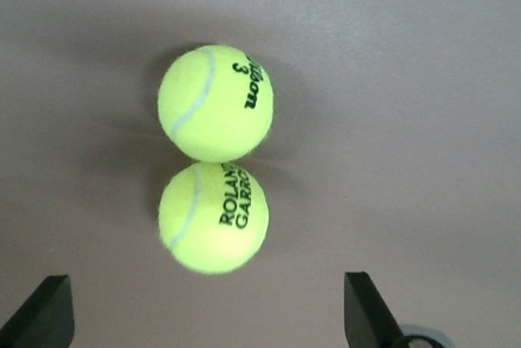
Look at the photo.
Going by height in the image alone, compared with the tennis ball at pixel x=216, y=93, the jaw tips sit lower.
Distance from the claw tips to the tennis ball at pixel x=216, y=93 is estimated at 10.8 cm.
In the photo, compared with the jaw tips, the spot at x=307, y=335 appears lower.
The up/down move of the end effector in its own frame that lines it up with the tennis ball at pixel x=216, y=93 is 6.2 cm up.
